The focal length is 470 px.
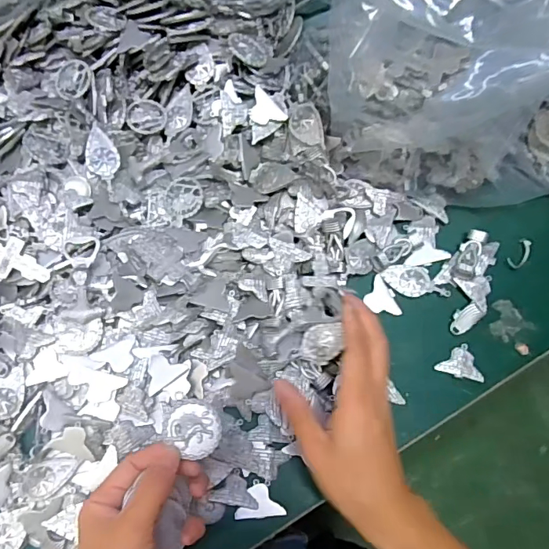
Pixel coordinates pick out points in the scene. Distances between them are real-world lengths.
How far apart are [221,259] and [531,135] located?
0.889ft

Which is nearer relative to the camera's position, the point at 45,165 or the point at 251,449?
the point at 251,449

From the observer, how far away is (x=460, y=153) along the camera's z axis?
0.412m

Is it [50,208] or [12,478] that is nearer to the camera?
[12,478]

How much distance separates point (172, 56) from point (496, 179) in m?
0.290

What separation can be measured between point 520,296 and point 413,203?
0.115m

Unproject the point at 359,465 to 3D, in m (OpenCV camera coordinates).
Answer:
(0.052, 0.118, 0.281)

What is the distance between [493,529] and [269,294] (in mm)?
888

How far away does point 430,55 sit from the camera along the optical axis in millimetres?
414

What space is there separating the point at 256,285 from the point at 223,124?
0.139m

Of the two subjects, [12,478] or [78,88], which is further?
[78,88]

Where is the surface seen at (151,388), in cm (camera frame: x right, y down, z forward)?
(-9.3, 8.6, 33.6)

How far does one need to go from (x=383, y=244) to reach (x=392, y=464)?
0.182m

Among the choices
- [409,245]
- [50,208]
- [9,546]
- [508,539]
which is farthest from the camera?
[508,539]

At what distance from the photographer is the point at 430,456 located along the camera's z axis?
3.349 ft

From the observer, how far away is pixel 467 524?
3.157 feet

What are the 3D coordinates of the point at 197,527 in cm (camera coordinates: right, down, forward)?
(-4.8, 15.8, 27.0)

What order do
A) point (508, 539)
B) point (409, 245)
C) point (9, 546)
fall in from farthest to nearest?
point (508, 539)
point (409, 245)
point (9, 546)

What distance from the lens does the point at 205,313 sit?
357 mm

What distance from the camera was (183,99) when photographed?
417 mm

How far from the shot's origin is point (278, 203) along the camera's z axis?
0.402m

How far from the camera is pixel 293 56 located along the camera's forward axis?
17.65 inches

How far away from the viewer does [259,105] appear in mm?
410
